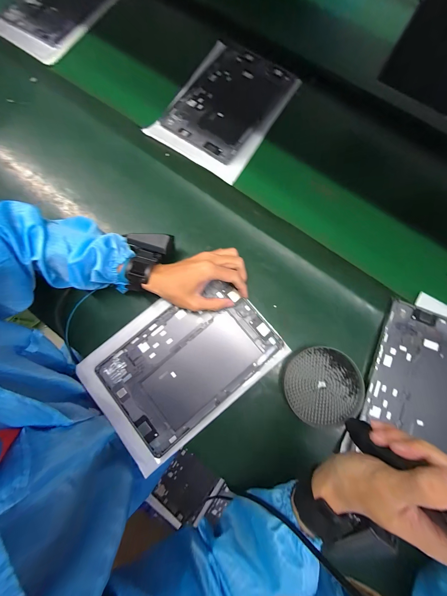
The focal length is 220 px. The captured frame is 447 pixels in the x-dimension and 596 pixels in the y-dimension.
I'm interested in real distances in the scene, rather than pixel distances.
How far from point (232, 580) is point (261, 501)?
0.252ft

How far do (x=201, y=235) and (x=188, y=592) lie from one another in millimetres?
454

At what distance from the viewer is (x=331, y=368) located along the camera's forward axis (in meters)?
0.343

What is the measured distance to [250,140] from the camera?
432 mm

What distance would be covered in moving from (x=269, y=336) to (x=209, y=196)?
10.54 inches

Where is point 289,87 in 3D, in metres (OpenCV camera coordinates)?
(0.137, -0.437, 0.462)

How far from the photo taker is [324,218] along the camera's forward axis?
41.4 cm

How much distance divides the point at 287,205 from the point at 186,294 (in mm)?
268

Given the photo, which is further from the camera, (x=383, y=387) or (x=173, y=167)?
(x=173, y=167)

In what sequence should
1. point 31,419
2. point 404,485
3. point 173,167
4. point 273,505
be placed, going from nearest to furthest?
1. point 404,485
2. point 31,419
3. point 273,505
4. point 173,167

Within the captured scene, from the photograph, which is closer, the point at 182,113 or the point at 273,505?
the point at 273,505

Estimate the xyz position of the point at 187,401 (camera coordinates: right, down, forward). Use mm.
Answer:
(-55, 159, 344)

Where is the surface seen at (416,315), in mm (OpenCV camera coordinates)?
(303, 27, 350)

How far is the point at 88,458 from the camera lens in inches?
10.67

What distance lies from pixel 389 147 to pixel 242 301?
44.1 centimetres

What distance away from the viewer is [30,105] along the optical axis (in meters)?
0.468

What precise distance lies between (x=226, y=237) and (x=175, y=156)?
18.7cm

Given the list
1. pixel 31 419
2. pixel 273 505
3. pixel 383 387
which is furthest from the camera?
pixel 383 387

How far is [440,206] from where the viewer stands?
479mm

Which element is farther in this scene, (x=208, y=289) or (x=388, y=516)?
(x=208, y=289)

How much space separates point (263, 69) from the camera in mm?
474

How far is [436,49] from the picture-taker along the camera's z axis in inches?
12.96

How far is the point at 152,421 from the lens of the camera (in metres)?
0.339
